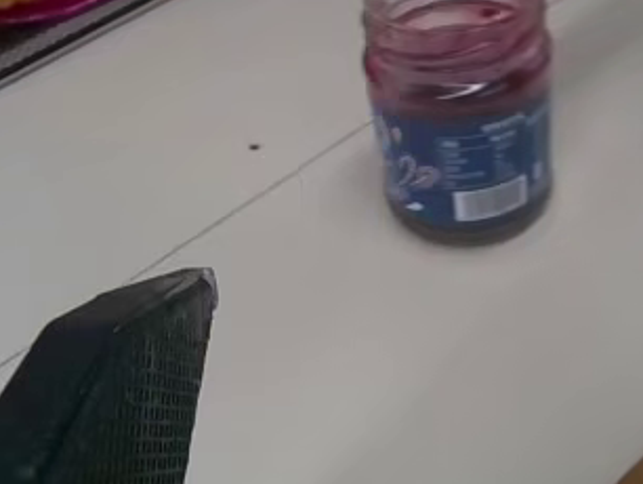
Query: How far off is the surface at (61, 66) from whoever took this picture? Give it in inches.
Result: Somewhere near 16.1 in.
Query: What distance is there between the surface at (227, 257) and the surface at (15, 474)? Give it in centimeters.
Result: Around 23.1 cm, point to point.
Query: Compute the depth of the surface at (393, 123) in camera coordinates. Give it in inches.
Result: It's about 9.6 in away.
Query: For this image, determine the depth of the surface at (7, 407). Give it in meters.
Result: It's 0.070 m away.
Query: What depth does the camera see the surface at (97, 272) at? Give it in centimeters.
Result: Its depth is about 30.1 cm.
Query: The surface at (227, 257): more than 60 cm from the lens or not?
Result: no
